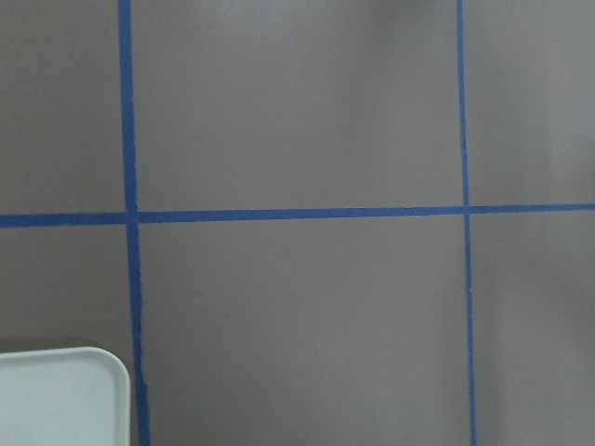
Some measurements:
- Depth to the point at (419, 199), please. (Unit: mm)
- Roughly 516 millimetres.
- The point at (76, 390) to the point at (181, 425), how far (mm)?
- ~96 millimetres
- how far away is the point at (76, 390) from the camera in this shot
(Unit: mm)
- Maybe 349 millimetres.
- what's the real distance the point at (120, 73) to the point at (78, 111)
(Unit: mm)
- Looks like 48 millimetres.
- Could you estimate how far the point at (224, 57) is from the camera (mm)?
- 407 millimetres or so.
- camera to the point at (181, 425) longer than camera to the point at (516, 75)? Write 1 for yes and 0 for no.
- 0
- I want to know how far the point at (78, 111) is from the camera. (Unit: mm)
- Its depth is about 352 millimetres.
